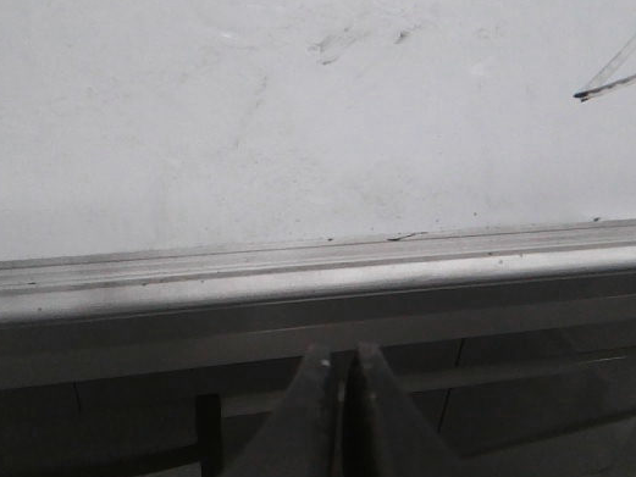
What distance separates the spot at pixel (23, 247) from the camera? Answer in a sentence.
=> The camera is 19.6 centimetres from the spot at pixel (23, 247).
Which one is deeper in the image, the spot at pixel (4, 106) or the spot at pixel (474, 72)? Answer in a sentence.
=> The spot at pixel (474, 72) is farther.
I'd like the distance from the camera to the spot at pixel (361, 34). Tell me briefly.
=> 21.3 centimetres, roughly.
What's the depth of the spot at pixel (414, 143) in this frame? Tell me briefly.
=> Roughly 22.4 centimetres.
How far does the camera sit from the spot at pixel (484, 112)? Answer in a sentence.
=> I'd estimate 22.9 centimetres.
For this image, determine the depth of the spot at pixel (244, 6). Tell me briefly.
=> Somewhere near 20.6 centimetres.
